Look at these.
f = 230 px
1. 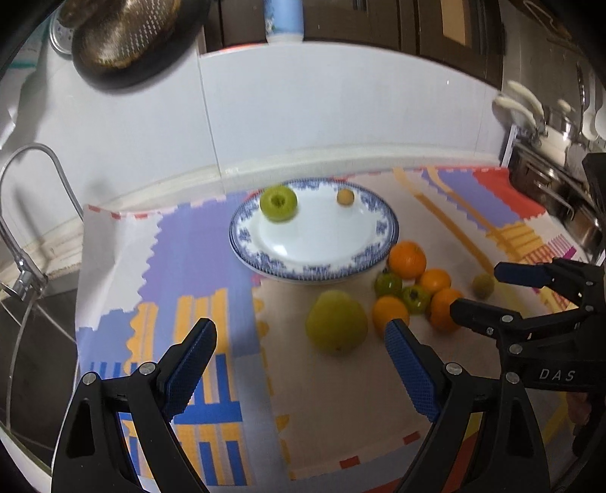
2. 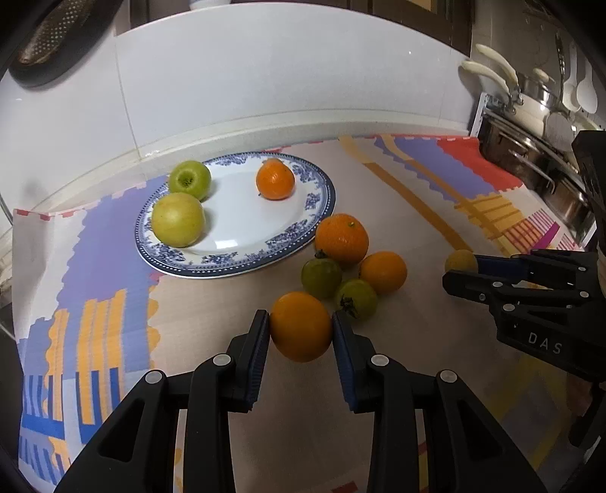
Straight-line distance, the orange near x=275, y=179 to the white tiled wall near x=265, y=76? Approx. 7.1 inches.
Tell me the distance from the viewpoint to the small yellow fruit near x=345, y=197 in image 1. Approx. 12.8 inches.
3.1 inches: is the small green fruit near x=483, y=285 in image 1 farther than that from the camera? Yep.
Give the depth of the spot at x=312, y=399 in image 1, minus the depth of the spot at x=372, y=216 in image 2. -2.8 inches.
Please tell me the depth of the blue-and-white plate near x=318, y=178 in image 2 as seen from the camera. Approx. 9.9 inches.
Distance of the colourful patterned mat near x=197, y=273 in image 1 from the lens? Approx. 10.1 inches.
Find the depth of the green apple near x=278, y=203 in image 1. Approx. 11.6 inches.
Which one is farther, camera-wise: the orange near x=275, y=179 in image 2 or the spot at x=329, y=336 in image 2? The orange near x=275, y=179 in image 2.
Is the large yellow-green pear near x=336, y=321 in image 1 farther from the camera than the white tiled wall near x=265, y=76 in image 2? Nope.
